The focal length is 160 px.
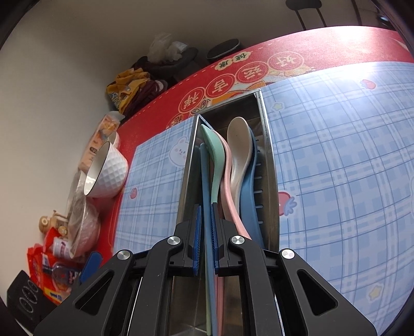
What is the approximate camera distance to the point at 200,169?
18.1 cm

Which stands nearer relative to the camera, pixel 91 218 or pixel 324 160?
pixel 324 160

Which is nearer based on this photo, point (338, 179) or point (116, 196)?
point (338, 179)

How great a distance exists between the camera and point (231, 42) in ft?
2.37

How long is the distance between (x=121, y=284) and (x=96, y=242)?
1.327ft

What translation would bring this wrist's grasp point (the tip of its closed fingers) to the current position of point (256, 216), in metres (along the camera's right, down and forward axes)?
(0.045, 0.003, 0.003)

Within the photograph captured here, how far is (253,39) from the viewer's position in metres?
0.74

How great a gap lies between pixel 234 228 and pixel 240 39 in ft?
3.73

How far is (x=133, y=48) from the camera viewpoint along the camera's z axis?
31.81 inches

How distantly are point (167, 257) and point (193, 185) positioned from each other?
4.12 inches

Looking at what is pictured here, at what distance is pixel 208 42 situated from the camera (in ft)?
2.61

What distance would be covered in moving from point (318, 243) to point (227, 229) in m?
0.09

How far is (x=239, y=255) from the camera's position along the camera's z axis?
0.07m

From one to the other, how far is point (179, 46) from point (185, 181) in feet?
2.85

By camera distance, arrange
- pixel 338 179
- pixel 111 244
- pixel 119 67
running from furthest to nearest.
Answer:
pixel 119 67, pixel 111 244, pixel 338 179

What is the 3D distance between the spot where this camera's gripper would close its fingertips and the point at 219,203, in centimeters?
2.0

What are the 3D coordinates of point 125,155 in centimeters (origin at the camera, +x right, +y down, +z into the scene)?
(-22.4, -4.7, 41.6)

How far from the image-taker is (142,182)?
297mm

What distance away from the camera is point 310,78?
6.62 inches

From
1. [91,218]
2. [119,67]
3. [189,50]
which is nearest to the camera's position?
[91,218]

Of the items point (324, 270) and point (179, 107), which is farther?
point (179, 107)

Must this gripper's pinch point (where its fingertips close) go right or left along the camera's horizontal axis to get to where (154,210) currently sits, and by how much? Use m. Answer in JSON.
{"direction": "left", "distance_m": 0.080}

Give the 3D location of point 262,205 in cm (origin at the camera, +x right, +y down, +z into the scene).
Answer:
(5.8, 3.3, 14.7)

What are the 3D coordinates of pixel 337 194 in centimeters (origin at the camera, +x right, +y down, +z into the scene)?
(12.1, 2.0, 10.6)

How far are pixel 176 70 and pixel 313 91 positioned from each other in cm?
78.4

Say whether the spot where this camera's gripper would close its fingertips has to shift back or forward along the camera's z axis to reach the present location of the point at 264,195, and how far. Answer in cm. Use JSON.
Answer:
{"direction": "forward", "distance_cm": 2.1}

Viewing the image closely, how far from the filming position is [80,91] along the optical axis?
58.3 cm
